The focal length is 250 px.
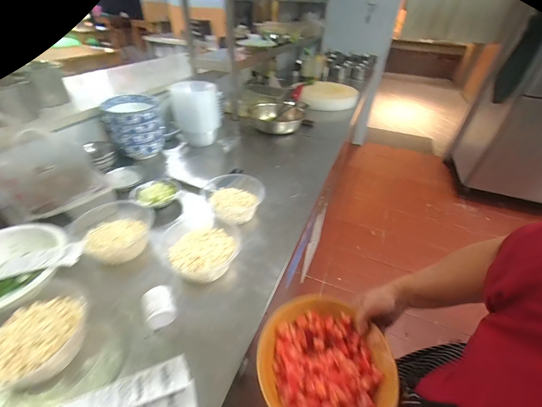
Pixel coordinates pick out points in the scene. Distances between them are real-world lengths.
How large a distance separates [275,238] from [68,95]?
36.18 inches

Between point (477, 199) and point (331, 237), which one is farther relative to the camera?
point (477, 199)

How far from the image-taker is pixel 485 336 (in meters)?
0.208

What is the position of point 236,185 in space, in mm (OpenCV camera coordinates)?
(-102, -53, 749)

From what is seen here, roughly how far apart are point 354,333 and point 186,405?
283 millimetres

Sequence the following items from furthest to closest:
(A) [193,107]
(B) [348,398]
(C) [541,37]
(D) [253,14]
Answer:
(D) [253,14]
(C) [541,37]
(A) [193,107]
(B) [348,398]

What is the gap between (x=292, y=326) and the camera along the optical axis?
1.444 feet

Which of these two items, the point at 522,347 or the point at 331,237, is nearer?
the point at 522,347

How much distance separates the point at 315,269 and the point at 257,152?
0.756 metres

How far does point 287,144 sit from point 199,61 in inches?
22.58

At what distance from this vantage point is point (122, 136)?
83.9cm

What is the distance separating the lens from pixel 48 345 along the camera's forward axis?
0.401 meters

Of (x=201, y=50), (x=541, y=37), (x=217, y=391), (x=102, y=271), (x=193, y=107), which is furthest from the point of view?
(x=201, y=50)

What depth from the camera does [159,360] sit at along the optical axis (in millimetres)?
424

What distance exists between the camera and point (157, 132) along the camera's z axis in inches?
35.68

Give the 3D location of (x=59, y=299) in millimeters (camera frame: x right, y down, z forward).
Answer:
(-380, 172, 456)

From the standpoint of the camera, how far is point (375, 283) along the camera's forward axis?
1.480m

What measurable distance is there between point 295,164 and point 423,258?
4.129 feet

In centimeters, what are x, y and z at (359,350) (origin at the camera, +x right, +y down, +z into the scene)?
(14.5, 23.9, 41.2)

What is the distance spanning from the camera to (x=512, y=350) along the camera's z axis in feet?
0.592

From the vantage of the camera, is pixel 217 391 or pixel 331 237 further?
pixel 331 237

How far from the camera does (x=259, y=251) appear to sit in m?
0.624

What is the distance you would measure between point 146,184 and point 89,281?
29.2cm
